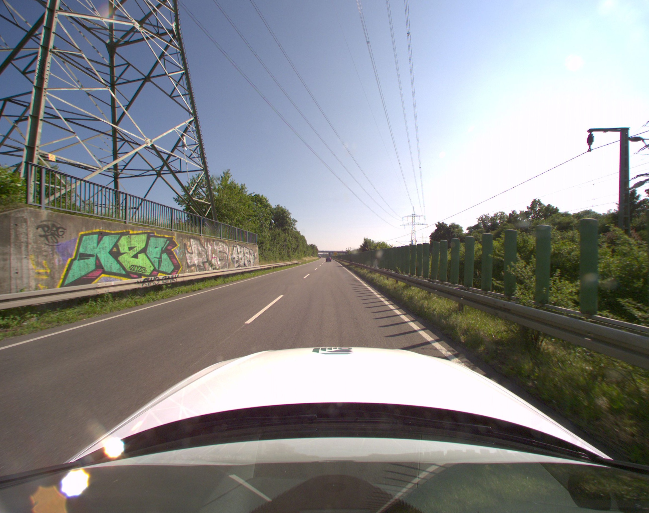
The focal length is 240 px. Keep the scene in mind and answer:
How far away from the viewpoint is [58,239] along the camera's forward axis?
639 cm

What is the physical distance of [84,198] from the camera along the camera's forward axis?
7264 mm

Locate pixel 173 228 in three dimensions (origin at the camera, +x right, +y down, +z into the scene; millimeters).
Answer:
(-7354, -1254, 11495)

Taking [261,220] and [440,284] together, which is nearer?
[440,284]

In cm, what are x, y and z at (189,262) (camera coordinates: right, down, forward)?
(-705, 35, 1225)

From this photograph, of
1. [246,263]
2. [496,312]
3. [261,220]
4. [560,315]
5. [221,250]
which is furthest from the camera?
[261,220]

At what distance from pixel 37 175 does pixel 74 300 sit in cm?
329

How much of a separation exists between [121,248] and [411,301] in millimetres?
9861

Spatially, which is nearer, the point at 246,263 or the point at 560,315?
the point at 560,315

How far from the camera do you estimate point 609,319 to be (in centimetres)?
283

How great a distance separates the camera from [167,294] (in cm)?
959

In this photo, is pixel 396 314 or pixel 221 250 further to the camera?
pixel 221 250

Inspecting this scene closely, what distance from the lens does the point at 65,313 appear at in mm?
6222

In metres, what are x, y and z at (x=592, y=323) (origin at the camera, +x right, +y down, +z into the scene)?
(3.36, 0.86, 3.10)

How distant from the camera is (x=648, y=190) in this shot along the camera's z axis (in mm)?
34570

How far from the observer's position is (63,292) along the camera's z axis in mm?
6074

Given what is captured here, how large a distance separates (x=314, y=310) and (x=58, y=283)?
677 cm

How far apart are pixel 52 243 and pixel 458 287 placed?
10.4m

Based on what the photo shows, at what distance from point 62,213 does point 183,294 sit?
4.58m

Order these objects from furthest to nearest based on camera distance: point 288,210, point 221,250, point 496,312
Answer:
1. point 288,210
2. point 221,250
3. point 496,312

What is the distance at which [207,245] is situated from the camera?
1414 centimetres

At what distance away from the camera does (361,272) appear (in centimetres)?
2102

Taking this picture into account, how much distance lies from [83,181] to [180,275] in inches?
187
